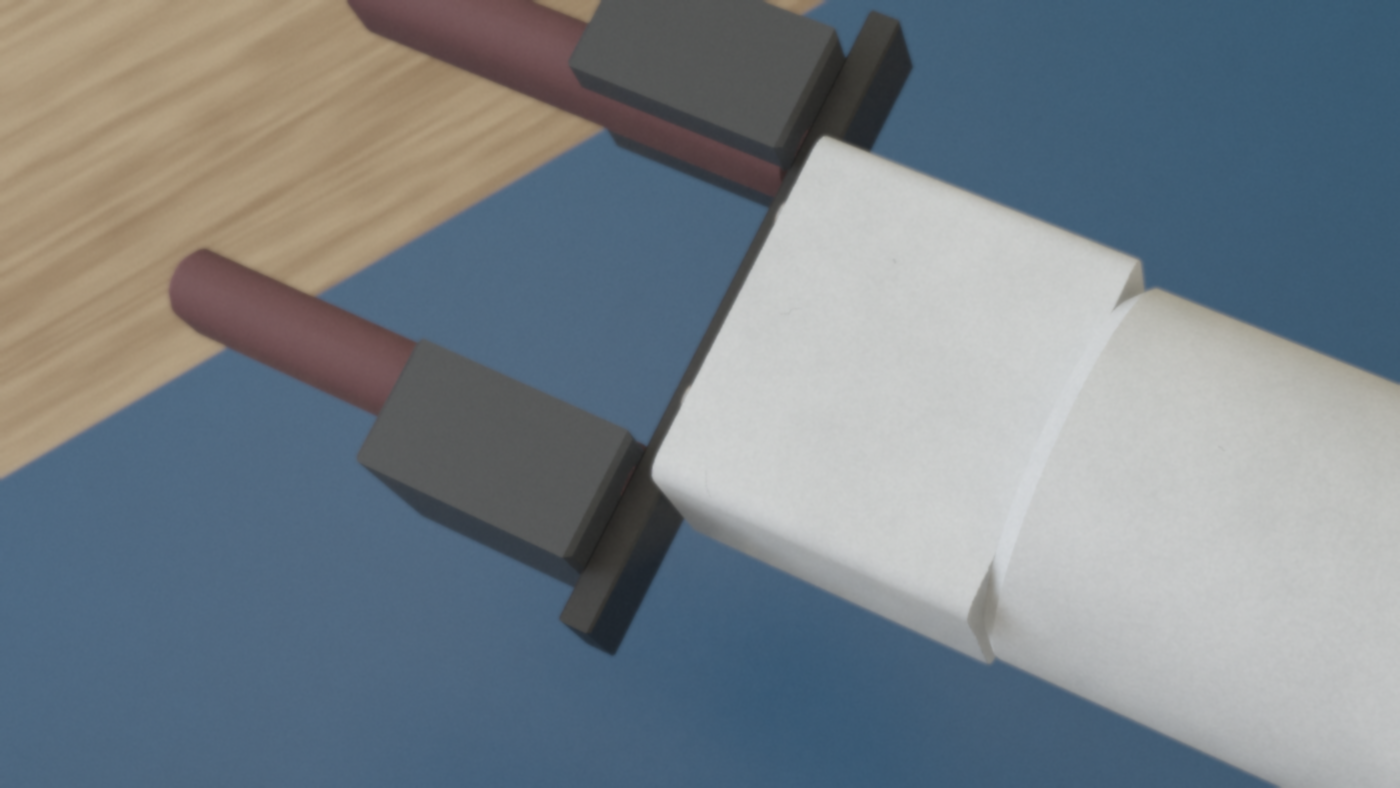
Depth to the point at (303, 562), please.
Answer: Around 58.7 centimeters
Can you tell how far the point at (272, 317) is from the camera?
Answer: Around 44.2 centimeters
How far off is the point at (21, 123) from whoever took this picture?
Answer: Around 165.9 centimeters
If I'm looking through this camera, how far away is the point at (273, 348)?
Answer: Around 44.3 centimeters
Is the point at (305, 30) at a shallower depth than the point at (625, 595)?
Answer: No
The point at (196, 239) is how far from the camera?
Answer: Around 161.8 centimeters
